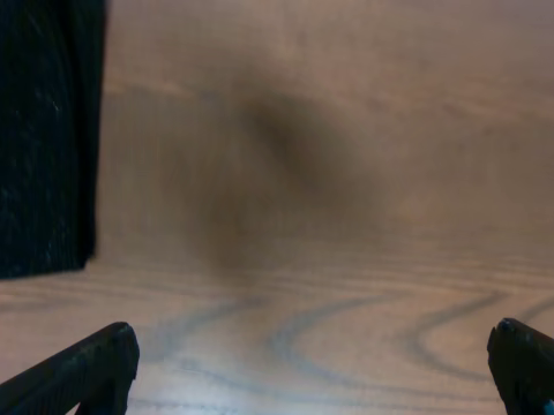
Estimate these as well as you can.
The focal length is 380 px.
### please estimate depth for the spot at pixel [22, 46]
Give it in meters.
About 0.284 meters.

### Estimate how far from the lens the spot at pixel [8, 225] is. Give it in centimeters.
Roughly 27.1 centimeters.

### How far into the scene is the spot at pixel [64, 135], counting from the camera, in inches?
The camera is 11.5 inches from the spot at pixel [64, 135].

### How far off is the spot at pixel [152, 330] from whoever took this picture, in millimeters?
About 300 millimeters from the camera.

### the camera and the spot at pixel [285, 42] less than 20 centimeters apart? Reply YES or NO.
NO

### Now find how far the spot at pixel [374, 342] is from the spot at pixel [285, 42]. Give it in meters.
Just about 0.297 meters.

